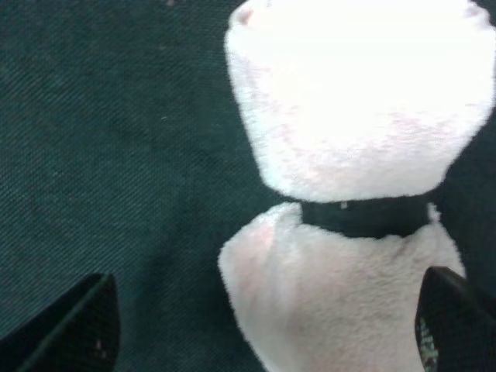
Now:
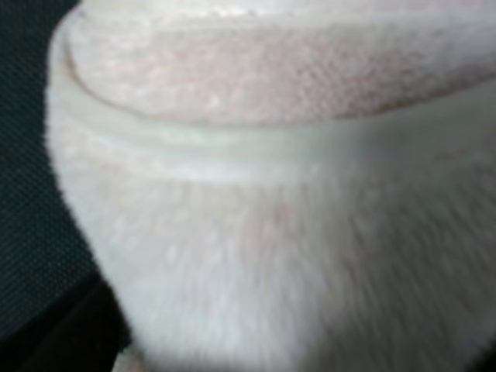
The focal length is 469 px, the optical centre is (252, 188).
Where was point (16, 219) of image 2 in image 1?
[160, 155]
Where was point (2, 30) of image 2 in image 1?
[165, 34]
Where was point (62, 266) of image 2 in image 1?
[186, 188]
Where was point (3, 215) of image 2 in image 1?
[152, 152]
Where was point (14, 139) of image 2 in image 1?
[165, 101]
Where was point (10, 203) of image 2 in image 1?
[158, 144]
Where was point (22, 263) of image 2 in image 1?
[160, 185]
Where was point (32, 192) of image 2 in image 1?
[173, 136]
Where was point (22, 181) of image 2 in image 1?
[167, 129]
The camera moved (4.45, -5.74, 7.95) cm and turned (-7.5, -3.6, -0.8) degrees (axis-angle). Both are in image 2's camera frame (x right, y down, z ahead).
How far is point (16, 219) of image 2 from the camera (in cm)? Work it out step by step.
Match in image 1: (160, 155)
Lens distortion: small
With the camera's turn undone = (160, 155) rotated by (7.5, 3.6, 0.8) degrees = (190, 92)
Disparity in x = 190 - 16 = 174 px
Pixels from centre = 190 - 252 = -62 px
Depth = (focal length * move right - pixels from centre * move ahead) / disparity = (469 * 4.45 - (-62) * 7.95) / 174 = (2087.05 - (-492.9)) / 174 = 2579.95 / 174 = 14.8 cm
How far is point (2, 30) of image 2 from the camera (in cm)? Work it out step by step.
Match in image 1: (165, 34)
Lens distortion: small
With the camera's turn undone = (165, 34) rotated by (7.5, 3.6, 0.8) degrees = (194, -37)
Disparity in x = 194 - 2 = 192 px
Pixels from centre = 194 - 252 = -58 px
Depth = (focal length * move right - pixels from centre * move ahead) / disparity = (469 * 4.45 - (-58) * 7.95) / 192 = (2087.05 - (-461.1)) / 192 = 2548.15 / 192 = 13.3 cm
